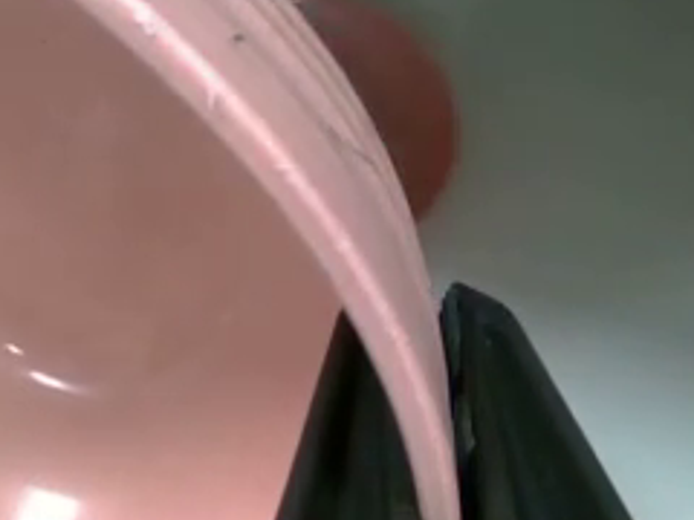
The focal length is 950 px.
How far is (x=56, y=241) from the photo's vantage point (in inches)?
5.79

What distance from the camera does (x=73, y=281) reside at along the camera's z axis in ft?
0.490

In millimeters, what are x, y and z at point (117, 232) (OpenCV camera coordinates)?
(-35, -4, 143)

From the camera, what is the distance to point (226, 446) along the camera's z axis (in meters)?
0.145

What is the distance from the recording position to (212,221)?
13.6cm

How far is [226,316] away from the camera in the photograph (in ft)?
0.461

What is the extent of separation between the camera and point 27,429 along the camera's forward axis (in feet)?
0.514

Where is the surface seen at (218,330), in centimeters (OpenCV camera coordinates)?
(-2.0, 1.1, 14.2)

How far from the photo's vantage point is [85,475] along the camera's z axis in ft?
0.509

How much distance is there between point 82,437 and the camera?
0.156 metres

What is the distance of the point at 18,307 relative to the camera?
6.05 inches
